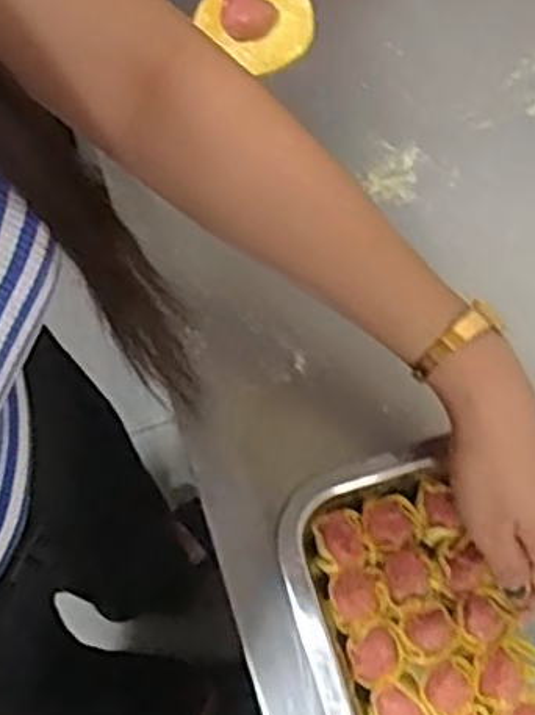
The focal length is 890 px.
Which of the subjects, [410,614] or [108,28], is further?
[410,614]

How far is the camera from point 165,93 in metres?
0.382

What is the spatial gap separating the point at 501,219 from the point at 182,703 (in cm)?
85.8

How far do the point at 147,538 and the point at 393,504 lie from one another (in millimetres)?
819

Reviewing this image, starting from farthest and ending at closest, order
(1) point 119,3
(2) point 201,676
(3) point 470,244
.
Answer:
(2) point 201,676
(3) point 470,244
(1) point 119,3

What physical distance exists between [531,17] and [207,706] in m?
0.943

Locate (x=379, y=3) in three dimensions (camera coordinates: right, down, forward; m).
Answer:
(0.080, -0.252, 0.623)

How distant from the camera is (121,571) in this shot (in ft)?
4.080

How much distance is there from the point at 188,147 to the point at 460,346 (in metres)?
0.152

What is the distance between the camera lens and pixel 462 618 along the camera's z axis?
0.468 meters

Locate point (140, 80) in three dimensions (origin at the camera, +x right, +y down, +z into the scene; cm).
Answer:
(-5.4, -11.8, 38.0)

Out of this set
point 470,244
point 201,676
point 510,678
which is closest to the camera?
point 510,678

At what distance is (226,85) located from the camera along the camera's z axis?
0.383m

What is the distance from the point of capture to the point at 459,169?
58.3 cm

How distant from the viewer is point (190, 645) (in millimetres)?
1214

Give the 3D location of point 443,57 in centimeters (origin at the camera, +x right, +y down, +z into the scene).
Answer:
(12.2, -20.9, 60.6)

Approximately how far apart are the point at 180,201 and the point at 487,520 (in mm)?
209

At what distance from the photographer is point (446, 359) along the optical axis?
1.330ft

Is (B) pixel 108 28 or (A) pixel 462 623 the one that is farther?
(A) pixel 462 623

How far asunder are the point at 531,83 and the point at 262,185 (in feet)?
0.969

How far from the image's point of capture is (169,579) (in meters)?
1.244

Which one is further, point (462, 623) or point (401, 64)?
point (401, 64)

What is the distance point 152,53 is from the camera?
0.372 metres
